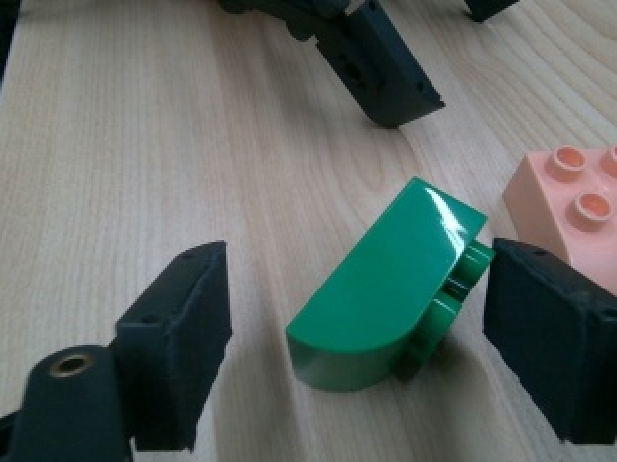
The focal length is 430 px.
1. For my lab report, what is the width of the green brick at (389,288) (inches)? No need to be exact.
1 inch
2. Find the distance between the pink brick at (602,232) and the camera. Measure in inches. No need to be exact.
4 inches
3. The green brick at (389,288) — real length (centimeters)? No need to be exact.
5 centimeters
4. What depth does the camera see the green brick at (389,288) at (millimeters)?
86 millimeters
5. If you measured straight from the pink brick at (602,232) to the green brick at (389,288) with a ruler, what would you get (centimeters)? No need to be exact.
6 centimeters
